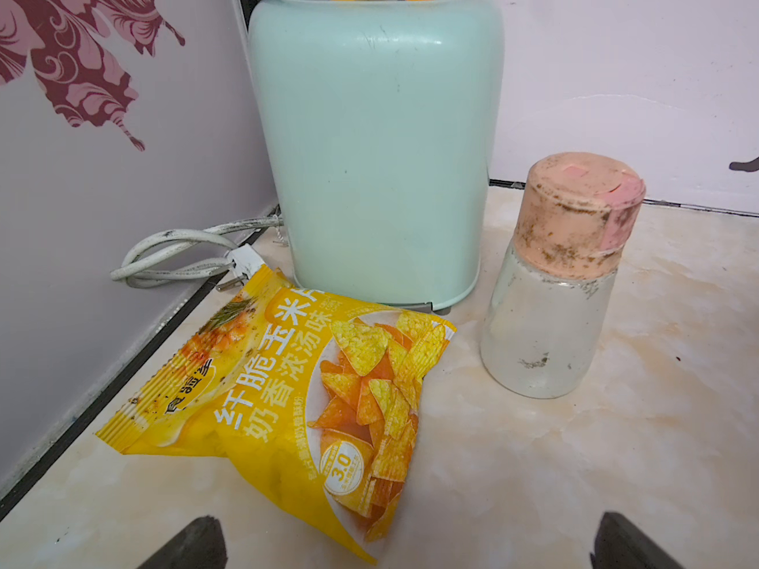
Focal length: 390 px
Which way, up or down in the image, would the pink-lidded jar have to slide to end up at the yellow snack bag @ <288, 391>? down
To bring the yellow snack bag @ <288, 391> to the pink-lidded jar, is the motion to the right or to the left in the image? right
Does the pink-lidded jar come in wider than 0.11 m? no
